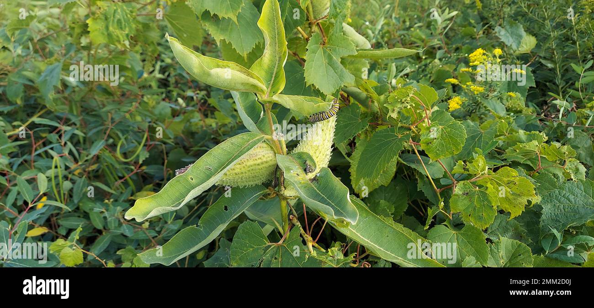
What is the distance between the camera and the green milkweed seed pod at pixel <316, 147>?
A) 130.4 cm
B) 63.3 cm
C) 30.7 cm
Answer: B
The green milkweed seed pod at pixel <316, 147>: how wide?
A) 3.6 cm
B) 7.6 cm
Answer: A
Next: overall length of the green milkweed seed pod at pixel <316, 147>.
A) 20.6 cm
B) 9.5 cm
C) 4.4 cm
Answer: B
